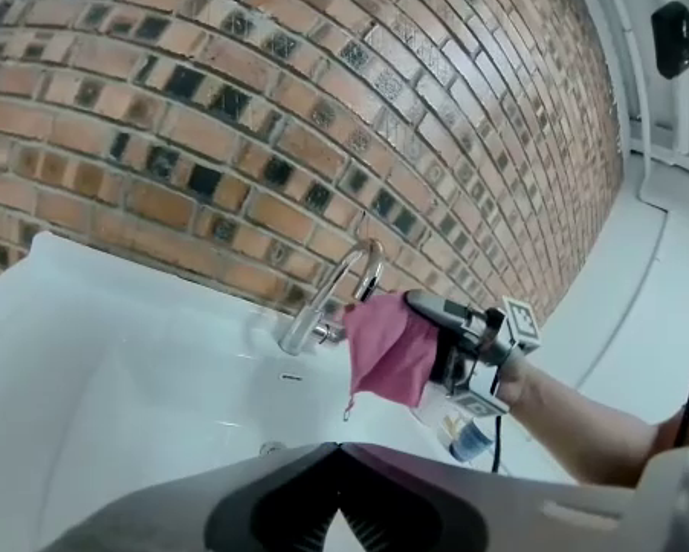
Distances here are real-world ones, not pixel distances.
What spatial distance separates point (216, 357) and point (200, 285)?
0.152 m

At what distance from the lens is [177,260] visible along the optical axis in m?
0.359

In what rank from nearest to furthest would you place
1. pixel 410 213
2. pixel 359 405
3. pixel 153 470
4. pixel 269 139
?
pixel 153 470 < pixel 269 139 < pixel 359 405 < pixel 410 213

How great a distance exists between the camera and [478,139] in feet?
1.572

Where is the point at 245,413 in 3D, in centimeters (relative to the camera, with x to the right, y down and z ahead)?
(-14.3, 19.4, 27.4)

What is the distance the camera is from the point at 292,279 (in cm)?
46.4

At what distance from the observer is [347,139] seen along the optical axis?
38.8cm

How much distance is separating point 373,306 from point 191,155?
13.97 inches

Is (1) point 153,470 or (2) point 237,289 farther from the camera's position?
(2) point 237,289

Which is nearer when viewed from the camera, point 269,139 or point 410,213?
point 269,139

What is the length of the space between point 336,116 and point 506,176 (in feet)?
1.582

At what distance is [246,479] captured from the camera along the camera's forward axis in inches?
2.01

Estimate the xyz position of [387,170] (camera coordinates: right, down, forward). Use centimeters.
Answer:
(8.2, -20.4, 43.9)

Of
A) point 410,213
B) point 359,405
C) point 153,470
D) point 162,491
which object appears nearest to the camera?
point 162,491

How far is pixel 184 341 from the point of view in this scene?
0.299m

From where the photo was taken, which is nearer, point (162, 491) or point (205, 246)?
point (162, 491)

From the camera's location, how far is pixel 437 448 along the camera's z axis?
0.419 metres

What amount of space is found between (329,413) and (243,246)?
1.116 ft

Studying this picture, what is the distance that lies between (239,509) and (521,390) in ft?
1.055

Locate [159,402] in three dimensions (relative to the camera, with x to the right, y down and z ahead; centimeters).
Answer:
(-23.5, 15.1, 21.0)

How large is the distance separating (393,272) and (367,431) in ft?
1.179

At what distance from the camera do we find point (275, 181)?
375 millimetres

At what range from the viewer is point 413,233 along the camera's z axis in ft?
1.725
